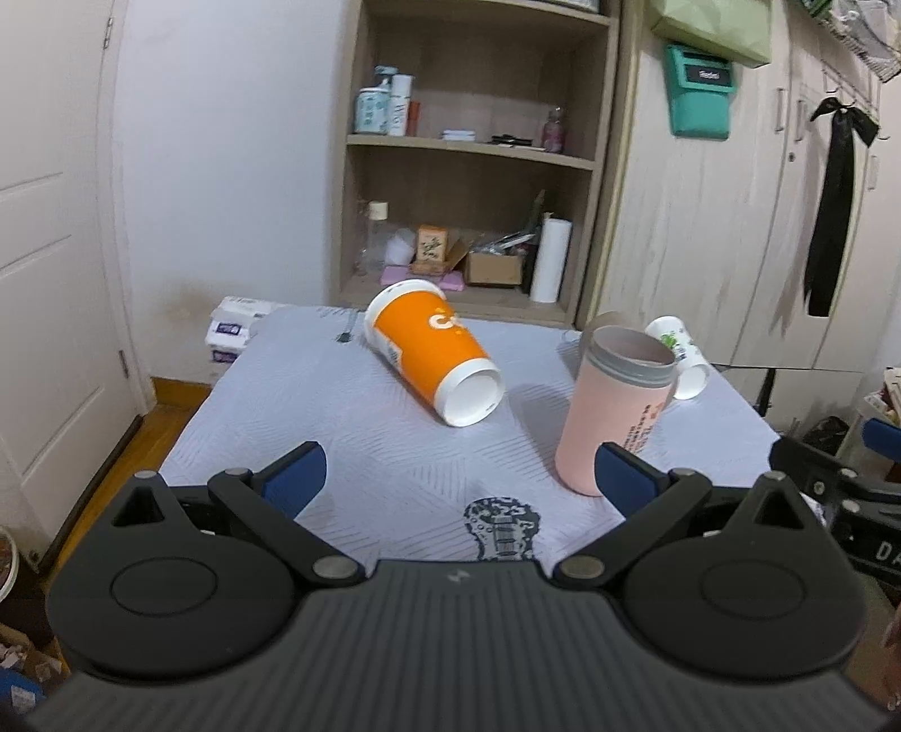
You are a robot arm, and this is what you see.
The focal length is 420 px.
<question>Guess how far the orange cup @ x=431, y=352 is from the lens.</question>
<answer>about 34.3 cm</answer>
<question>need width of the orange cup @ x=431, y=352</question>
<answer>about 6.9 cm</answer>
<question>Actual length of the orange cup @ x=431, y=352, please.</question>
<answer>about 15.4 cm</answer>
